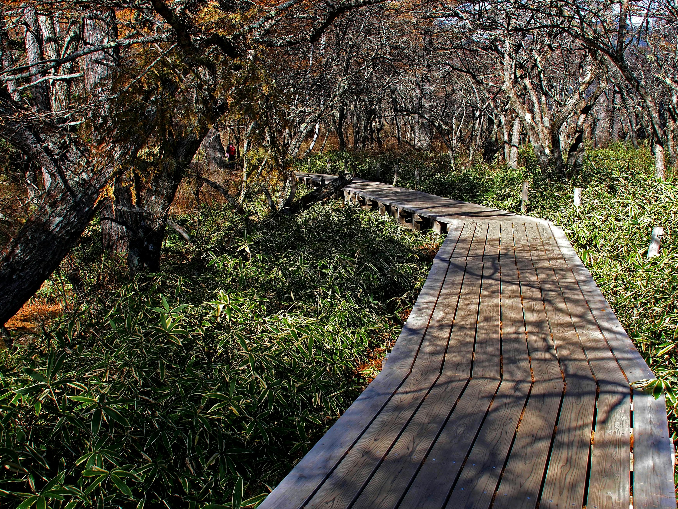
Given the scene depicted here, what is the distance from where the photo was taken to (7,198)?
10428 mm

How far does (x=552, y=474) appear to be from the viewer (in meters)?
2.25

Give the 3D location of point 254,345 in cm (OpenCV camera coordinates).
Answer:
(-66, 71, 422)

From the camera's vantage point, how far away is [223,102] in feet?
19.5

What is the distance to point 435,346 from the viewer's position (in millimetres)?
3724

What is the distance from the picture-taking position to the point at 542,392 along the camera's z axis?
297 centimetres

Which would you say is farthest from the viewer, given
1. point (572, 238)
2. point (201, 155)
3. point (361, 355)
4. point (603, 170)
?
point (201, 155)

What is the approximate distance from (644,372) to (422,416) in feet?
4.71

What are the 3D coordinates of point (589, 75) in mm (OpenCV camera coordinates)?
(5254, -3746, 10884)

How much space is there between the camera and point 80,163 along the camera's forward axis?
5.16 meters

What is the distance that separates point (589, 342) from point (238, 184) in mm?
9491

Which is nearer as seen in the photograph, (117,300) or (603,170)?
(117,300)

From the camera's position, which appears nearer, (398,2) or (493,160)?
(398,2)

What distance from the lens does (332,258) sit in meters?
6.28

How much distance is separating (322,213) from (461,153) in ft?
50.1

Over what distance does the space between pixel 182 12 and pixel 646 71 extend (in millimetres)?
23142

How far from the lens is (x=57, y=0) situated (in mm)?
4804

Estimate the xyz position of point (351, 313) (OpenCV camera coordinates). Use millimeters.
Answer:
(129, 599, 5403)

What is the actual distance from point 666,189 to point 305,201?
5127 mm

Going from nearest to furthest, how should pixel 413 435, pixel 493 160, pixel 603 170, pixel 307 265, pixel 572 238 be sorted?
1. pixel 413 435
2. pixel 307 265
3. pixel 572 238
4. pixel 603 170
5. pixel 493 160

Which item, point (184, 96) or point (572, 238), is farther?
point (572, 238)

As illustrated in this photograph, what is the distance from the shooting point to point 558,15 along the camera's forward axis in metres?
8.54

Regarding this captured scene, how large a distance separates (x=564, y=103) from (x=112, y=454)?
14492 mm
